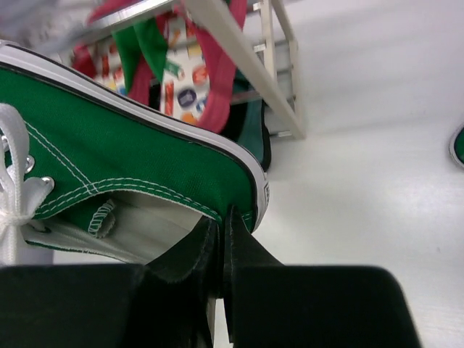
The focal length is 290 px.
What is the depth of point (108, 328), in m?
0.030
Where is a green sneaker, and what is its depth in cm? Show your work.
Pixel: (138, 174)
Endpoints: (76, 251), (142, 105)
Span in pixels = √((142 − 76)² + (251 − 105)²) = 160 px
True span ≈ 8.0 cm
Distance = focal length × true span ÷ span in pixels = 290 × 8.0 ÷ 160 = 14.5 cm
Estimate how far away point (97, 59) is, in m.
0.404
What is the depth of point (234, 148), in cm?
13.9
